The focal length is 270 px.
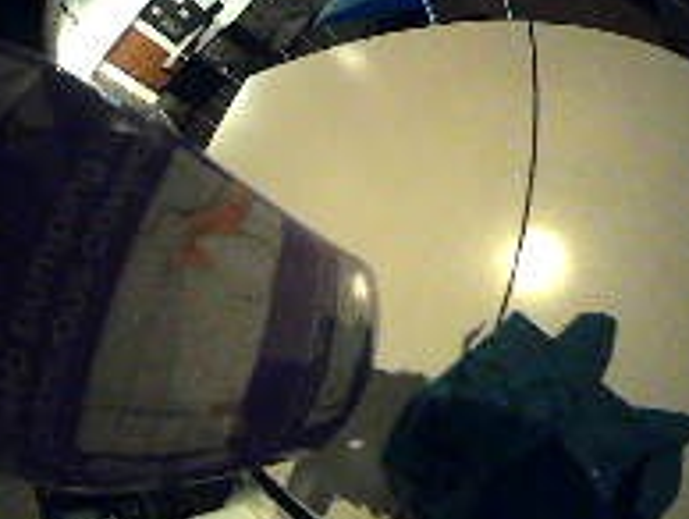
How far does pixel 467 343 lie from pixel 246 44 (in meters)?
2.115

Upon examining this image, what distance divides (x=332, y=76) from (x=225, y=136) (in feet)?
1.476

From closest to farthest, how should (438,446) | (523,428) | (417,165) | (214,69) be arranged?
(523,428) → (438,446) → (417,165) → (214,69)

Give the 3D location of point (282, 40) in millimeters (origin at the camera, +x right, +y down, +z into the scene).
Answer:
(-573, -2193, 2138)

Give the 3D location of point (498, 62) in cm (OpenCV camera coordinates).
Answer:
(26.2, -31.5, 33.6)

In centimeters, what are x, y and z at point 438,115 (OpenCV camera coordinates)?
(15.0, -22.0, 37.3)

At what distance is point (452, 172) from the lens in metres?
0.338

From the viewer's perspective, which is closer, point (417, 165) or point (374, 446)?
point (374, 446)

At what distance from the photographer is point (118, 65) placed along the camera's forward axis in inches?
73.60

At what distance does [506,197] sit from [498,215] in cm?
2.5

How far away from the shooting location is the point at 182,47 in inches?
84.53

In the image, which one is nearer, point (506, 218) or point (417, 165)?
point (506, 218)

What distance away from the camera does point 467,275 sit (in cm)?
29.1

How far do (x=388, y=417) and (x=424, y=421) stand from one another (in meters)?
0.059

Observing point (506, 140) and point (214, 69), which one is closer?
point (506, 140)

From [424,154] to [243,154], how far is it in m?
0.522

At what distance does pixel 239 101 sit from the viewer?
89.1 centimetres

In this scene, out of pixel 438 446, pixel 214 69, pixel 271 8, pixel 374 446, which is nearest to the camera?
pixel 438 446

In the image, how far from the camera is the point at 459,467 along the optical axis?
18.3 centimetres

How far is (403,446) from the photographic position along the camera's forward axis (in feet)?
0.764

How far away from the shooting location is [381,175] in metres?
0.405

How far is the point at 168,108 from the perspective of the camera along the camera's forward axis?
2.295 meters

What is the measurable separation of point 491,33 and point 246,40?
1.788 metres
